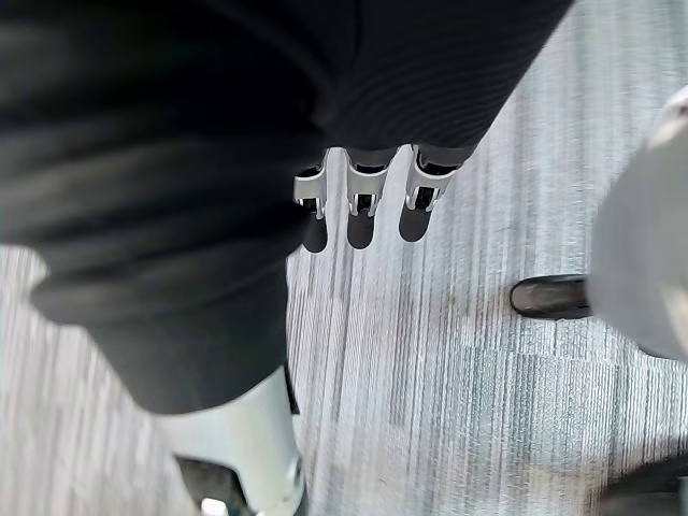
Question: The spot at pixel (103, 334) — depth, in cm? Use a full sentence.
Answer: The range from the camera to the spot at pixel (103, 334) is 5.6 cm.

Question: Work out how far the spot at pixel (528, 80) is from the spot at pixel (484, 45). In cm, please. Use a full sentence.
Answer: The actual distance between the spot at pixel (528, 80) and the spot at pixel (484, 45) is close to 63.6 cm.

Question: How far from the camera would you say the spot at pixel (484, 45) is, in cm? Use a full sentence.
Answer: The z-distance from the camera to the spot at pixel (484, 45) is 5.7 cm.

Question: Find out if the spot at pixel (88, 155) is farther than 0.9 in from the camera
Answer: Yes.

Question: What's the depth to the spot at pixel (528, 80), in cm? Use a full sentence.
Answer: In this image, the depth of the spot at pixel (528, 80) is roughly 54.3 cm.

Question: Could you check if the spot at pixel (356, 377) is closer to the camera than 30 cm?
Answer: No.

